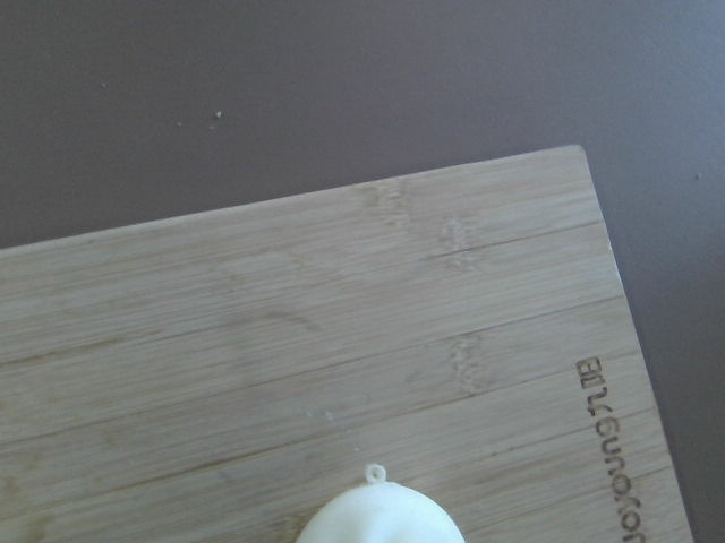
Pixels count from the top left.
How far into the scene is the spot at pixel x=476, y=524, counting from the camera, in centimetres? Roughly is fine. 19
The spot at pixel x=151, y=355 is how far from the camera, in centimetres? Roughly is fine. 18
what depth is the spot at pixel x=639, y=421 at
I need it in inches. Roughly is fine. 8
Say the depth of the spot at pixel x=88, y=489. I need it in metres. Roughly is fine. 0.17
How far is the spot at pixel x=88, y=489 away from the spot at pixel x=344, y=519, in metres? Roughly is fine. 0.09
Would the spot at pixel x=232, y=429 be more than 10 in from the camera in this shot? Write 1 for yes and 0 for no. 0
